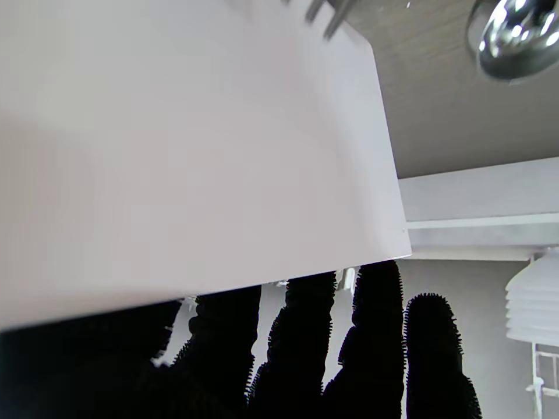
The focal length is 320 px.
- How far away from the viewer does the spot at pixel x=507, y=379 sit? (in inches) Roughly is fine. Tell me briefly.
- Depth: 11 inches.
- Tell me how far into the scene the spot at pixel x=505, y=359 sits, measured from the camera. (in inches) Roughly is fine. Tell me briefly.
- About 11 inches.
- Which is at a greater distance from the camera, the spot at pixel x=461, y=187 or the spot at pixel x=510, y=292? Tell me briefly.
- the spot at pixel x=461, y=187
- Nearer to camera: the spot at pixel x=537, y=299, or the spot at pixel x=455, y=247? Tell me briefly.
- I'd say the spot at pixel x=537, y=299.
